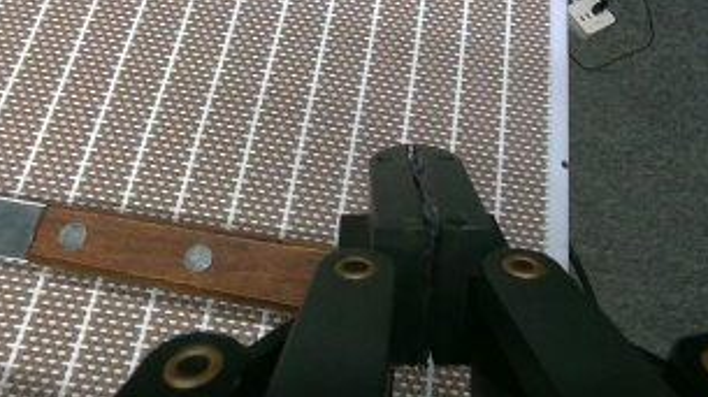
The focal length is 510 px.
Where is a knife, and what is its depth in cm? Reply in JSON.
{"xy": [247, 268], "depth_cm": 10.3}
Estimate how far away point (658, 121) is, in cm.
87.0
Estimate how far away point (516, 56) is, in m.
0.144
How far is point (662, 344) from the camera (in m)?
0.745
